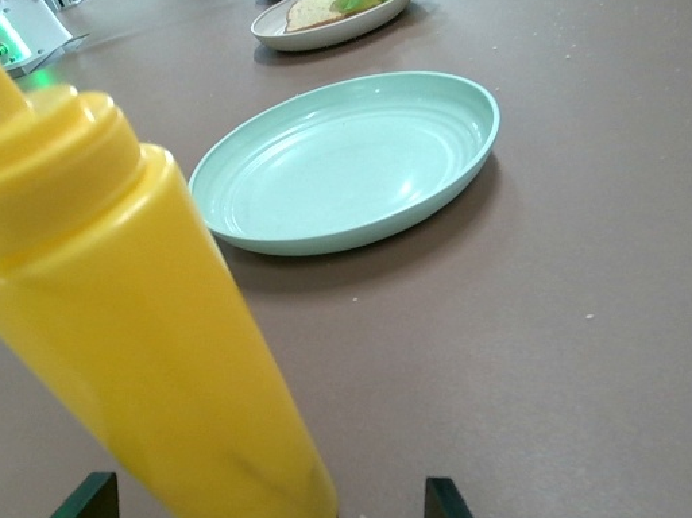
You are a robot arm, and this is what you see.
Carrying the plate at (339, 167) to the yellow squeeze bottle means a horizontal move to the left in the frame.
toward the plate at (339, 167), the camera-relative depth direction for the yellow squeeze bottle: farther
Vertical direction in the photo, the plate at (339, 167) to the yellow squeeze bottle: down.
